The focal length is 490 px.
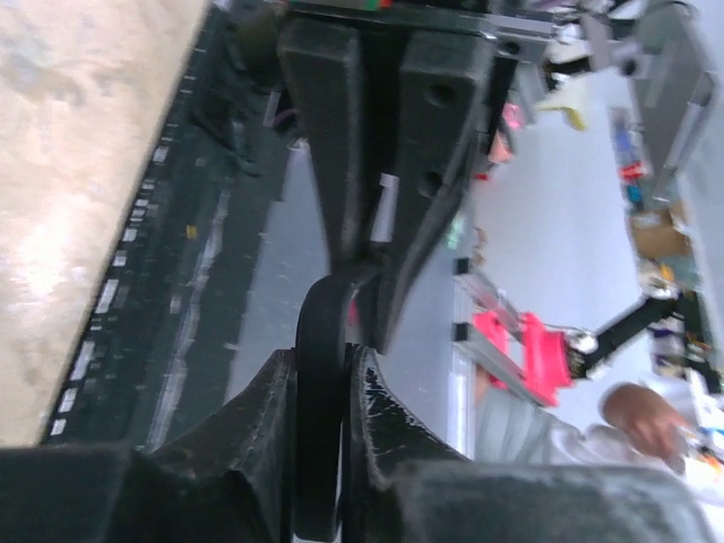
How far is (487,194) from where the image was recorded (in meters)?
2.840

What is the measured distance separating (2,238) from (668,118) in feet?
2.442

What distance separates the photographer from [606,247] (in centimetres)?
243.7

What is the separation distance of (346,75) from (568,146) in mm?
2915

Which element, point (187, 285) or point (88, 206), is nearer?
point (88, 206)

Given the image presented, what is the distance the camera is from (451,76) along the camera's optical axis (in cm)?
12.6

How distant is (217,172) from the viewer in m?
0.395

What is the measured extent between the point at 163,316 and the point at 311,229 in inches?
7.59

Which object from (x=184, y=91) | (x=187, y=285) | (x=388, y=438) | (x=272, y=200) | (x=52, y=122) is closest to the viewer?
(x=388, y=438)

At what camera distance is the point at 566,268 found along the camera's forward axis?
246.9 centimetres

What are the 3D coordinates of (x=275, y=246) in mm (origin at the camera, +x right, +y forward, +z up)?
(-78, 436, 23)

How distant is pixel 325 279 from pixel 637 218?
2921mm

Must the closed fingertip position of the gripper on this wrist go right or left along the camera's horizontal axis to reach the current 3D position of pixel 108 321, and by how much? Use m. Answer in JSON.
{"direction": "left", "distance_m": 0.147}

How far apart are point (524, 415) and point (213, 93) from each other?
2.655ft

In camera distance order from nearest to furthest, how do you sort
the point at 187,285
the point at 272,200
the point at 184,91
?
1. the point at 187,285
2. the point at 184,91
3. the point at 272,200

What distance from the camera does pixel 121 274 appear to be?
31.2 centimetres

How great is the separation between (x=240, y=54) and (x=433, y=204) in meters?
0.340

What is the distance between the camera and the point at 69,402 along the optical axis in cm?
27.0

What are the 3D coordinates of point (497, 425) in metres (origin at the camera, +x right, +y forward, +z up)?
(0.233, 0.843, -0.268)

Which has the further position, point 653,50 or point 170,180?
point 653,50

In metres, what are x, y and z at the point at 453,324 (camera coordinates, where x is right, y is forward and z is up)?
(0.138, 0.747, -0.081)

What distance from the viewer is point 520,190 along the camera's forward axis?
108.38 inches

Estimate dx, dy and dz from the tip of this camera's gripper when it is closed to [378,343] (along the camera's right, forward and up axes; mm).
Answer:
(18, 45, -2)

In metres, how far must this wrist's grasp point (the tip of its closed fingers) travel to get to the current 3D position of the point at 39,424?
0.206

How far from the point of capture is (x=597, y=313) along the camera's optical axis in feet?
7.620

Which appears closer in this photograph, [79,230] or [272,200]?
[79,230]

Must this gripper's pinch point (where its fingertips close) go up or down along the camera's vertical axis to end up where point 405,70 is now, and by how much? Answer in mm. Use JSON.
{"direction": "up", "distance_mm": 79}
